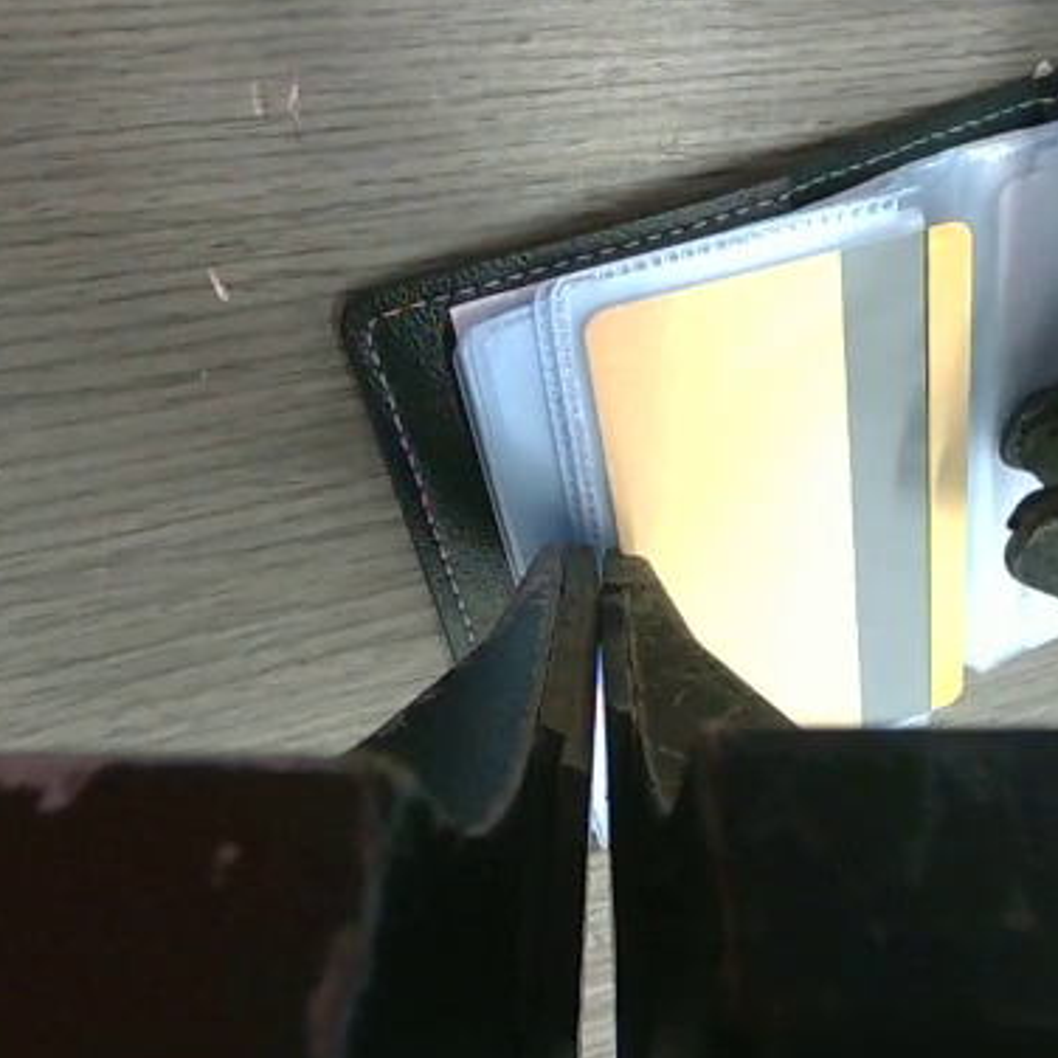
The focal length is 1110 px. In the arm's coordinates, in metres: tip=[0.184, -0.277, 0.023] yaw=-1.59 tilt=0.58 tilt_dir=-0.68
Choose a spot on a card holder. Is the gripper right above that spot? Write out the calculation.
Card holder: at (400, 339)
Going straight down, the gripper lands at: (566, 541)
Gap right in the image ~ -0.023 m
Gap up in the image ~ 0.036 m
Image right, in the arm's axes = (cos(yaw), sin(yaw)) = (cos(-1.59), sin(-1.59)) = (-0.019, -1.000)
Image up, in the arm's axes = (-sin(yaw), cos(yaw)) = (1.000, -0.019)
Move = gap right * image right + gap up * image up = -0.023 * (-0.019, -1.000) + 0.036 * (1.000, -0.019) = (0.036, 0.022) m
Goal = tip + move = (0.184, -0.277) + (0.036, 0.022) = (0.220, -0.255) m
Distance to move = sqrt(0.036**2 + 0.022**2) = 0.042 m
Lined up (within 0.02 m)? 0.042 >= 0.02, so no
